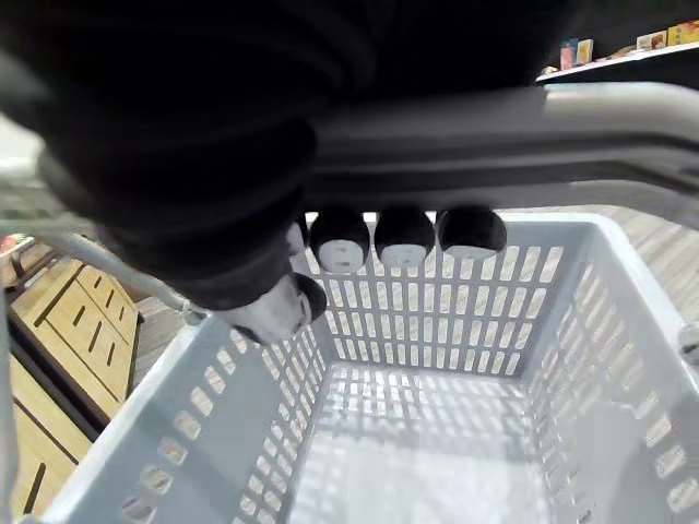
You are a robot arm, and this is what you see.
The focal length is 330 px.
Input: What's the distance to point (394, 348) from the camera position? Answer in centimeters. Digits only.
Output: 35.6
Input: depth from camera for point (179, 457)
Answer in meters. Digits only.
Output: 0.182
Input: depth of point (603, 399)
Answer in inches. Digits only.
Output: 7.1
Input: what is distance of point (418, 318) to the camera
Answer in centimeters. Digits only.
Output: 32.0
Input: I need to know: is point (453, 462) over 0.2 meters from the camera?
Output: yep
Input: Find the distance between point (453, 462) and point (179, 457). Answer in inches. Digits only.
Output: 9.3
